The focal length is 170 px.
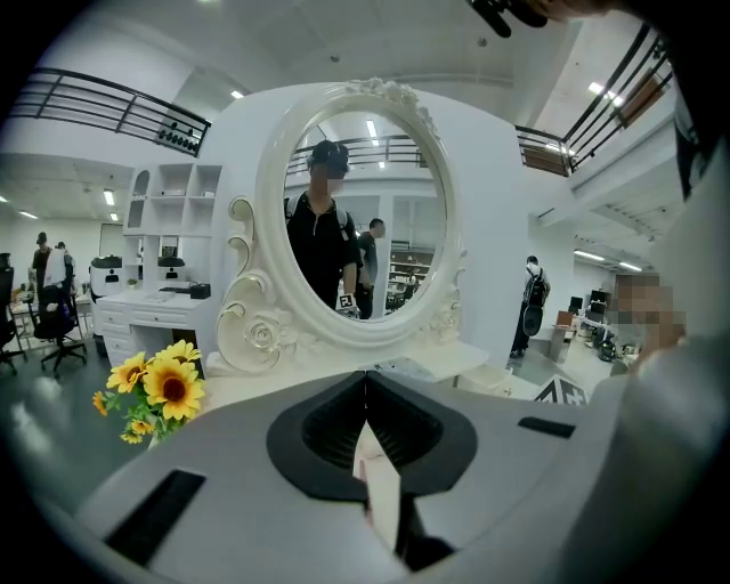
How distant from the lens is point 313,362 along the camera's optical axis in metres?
0.337

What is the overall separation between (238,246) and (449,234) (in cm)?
54.2

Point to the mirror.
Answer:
(358,217)

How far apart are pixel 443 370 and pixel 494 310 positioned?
539 millimetres

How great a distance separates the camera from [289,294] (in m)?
0.287

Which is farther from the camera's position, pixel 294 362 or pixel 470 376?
pixel 470 376

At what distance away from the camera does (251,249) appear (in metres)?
0.254

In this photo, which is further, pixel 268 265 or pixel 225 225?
pixel 225 225

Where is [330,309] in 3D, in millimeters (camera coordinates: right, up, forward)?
(-66, -41, 338)

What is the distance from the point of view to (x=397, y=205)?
2.855 m

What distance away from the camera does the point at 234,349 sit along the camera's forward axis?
0.839 ft

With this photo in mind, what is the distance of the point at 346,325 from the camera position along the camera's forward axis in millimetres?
349

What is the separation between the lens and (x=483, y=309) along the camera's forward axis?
2.325 ft

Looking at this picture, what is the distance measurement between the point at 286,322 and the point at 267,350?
0.206ft

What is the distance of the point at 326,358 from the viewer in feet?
1.149

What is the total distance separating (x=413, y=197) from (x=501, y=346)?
2.810m

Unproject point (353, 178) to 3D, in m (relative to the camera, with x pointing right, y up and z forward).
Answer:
(-0.193, 2.101, 2.927)

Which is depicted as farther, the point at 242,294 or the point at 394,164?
the point at 394,164
